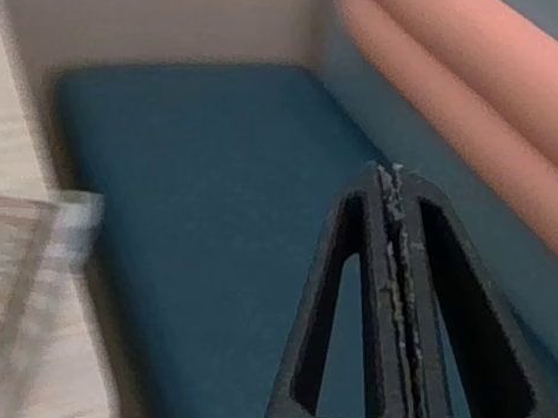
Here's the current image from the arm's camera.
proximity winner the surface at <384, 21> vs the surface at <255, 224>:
surface at <255, 224>
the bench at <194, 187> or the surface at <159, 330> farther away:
bench at <194, 187>
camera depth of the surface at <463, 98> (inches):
44.8
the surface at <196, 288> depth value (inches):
39.7
